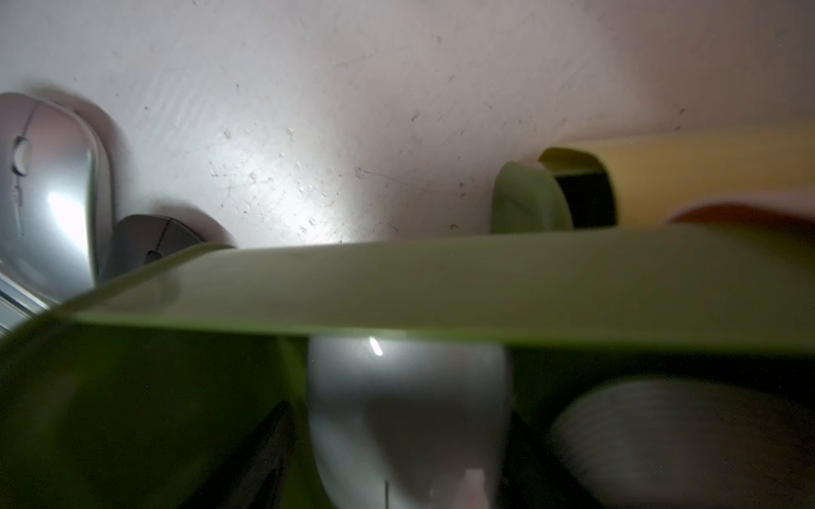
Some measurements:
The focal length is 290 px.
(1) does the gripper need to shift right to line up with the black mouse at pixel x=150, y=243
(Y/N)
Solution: N
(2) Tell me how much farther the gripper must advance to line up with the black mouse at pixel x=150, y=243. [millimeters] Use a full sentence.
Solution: The black mouse at pixel x=150, y=243 lies ahead of the gripper tips, along the gripper axis, by 69 millimeters.
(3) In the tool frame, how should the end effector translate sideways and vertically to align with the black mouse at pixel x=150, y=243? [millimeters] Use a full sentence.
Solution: To center the black mouse at pixel x=150, y=243 on the tool axis, the gripper moves 125 millimeters to the left and 28 millimeters up.
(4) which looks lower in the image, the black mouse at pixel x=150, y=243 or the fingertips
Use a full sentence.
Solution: The fingertips are lower in the image.
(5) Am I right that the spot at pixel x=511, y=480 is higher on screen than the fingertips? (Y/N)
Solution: N.
